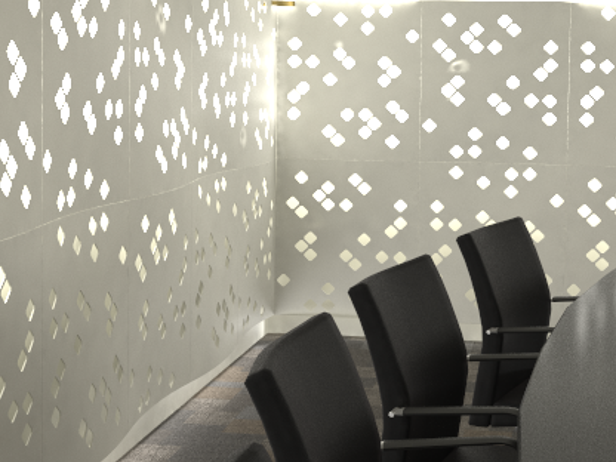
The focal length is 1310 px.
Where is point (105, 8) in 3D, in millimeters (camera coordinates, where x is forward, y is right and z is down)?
(3415, -519, -576)

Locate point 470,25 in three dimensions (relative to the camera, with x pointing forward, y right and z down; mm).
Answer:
(5185, 647, -820)

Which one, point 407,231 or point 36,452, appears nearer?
point 36,452

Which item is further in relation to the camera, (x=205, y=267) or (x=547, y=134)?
(x=547, y=134)

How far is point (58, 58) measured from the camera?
3150 mm

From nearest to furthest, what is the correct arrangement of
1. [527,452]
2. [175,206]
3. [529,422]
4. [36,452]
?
[527,452], [529,422], [36,452], [175,206]

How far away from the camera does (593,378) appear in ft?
6.68

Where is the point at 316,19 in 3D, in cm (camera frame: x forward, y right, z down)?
(533, 3, -86)

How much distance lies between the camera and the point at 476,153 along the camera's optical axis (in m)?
5.39

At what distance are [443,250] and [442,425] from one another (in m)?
2.91

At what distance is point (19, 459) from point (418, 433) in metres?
1.07

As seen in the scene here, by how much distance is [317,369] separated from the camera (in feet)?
6.31

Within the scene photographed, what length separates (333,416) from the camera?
1.92 metres

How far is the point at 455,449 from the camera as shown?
2.66 m

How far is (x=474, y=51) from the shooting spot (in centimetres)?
535

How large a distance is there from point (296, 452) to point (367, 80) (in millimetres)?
3763

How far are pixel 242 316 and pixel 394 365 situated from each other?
2744 mm

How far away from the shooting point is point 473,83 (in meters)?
5.23

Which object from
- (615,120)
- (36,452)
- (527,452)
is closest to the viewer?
(527,452)

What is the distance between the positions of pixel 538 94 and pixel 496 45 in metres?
0.30

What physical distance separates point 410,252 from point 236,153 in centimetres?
95

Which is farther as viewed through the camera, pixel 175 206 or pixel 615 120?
pixel 615 120

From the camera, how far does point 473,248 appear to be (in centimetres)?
300
